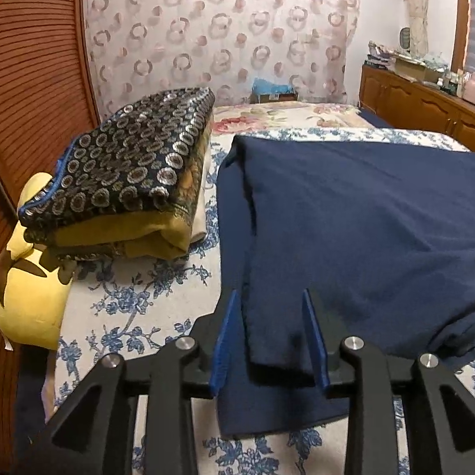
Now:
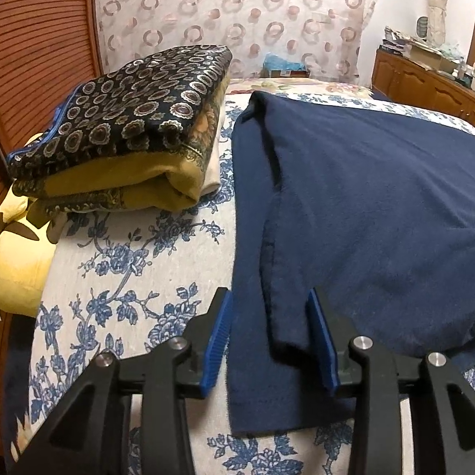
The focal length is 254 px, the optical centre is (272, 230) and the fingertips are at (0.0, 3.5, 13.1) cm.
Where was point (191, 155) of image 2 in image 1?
[178, 212]
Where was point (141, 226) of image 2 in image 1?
[141, 271]
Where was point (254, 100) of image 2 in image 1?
[236, 143]
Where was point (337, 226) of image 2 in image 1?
[307, 261]
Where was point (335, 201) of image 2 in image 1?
[305, 239]
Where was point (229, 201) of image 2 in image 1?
[215, 247]
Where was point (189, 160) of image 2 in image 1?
[177, 217]
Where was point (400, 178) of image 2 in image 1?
[367, 210]
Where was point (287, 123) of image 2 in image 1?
[264, 168]
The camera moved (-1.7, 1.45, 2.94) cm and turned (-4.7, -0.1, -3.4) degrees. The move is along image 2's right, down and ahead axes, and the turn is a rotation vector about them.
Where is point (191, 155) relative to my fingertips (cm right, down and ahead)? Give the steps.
Match in image 1: (178, 212)
Lens distortion: too large to triangulate
Depth ≈ 14.4 cm
Right of the camera ≈ -4.9 cm
Down from the camera ≈ -4.6 cm
Offset = (right, down, depth) - fingertips = (-4.9, -4.6, 14.4) - (0.0, 3.5, 13.1) = (-4.9, -8.1, 1.3) cm
Would closing now pinch that exact spot? no
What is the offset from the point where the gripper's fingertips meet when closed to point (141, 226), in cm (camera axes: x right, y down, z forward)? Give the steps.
Match in image 1: (141, 271)
Lens distortion: too large to triangulate
Depth ≈ 15.8 cm
Right of the camera ≈ -9.0 cm
Down from the camera ≈ -0.3 cm
Offset = (right, down, depth) - fingertips = (-9.0, -0.3, 15.8) - (0.0, 3.5, 13.1) = (-9.0, -3.8, 2.7) cm
Would closing now pinch that exact spot? no
